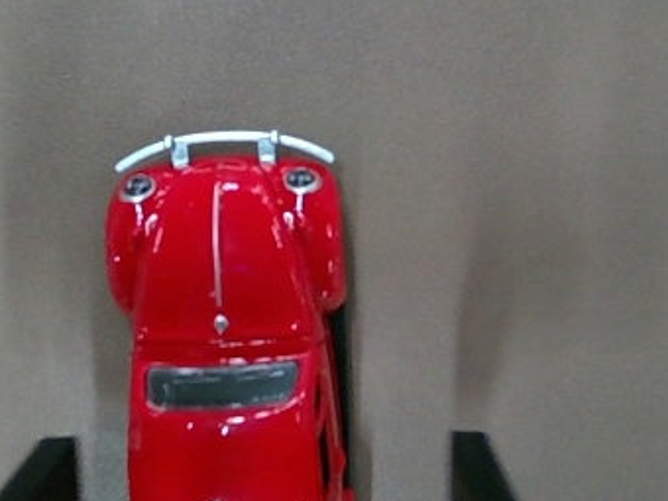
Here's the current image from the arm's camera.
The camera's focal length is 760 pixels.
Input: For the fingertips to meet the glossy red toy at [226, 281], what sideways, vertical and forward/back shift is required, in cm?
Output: 1 centimetre left, 5 centimetres up and 2 centimetres back, gripper frame.
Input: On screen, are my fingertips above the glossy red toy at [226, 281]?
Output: No.
